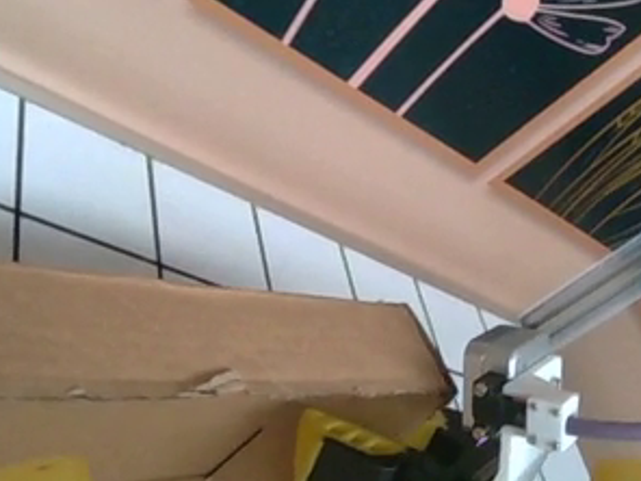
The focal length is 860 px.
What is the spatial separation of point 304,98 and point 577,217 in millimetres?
350

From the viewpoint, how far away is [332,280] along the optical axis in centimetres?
69.6

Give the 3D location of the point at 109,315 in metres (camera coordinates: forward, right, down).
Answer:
(0.285, -0.070, 0.024)

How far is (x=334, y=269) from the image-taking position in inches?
27.86

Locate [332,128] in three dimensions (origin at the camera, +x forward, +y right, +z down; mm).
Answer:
(688, 10, -90)

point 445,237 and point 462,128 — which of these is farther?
point 445,237

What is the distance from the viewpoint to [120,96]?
61.0cm

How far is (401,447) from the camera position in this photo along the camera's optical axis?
0.40 meters

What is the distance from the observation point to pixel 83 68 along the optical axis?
0.59 m

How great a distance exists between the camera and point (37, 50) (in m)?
0.57

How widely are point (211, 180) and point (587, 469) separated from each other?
0.47 metres

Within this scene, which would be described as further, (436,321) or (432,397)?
(436,321)

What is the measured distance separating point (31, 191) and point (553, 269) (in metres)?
0.59

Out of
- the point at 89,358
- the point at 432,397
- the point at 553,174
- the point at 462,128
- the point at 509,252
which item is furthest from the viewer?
the point at 509,252

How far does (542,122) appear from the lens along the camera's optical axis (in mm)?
738

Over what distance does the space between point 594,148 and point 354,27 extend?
0.29 m

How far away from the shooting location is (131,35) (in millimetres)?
577

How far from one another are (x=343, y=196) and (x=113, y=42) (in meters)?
0.26

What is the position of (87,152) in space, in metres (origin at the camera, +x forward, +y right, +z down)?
(0.565, -0.154, -0.058)

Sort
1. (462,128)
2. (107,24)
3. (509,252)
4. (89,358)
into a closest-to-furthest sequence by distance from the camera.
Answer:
1. (89,358)
2. (107,24)
3. (462,128)
4. (509,252)

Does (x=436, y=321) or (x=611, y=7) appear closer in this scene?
(x=611, y=7)

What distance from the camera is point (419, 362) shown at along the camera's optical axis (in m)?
0.41

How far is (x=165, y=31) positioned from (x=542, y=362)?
35.4 centimetres
